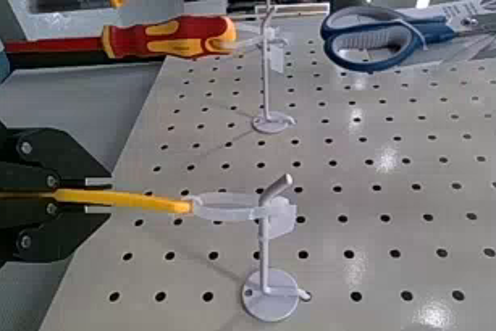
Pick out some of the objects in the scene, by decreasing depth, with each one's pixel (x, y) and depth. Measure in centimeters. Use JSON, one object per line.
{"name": "white metal hook", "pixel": [270, 121], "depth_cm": 32.2}
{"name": "red yellow screwdriver", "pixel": [181, 36], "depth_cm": 25.4}
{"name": "white metal hook", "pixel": [270, 294], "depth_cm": 20.2}

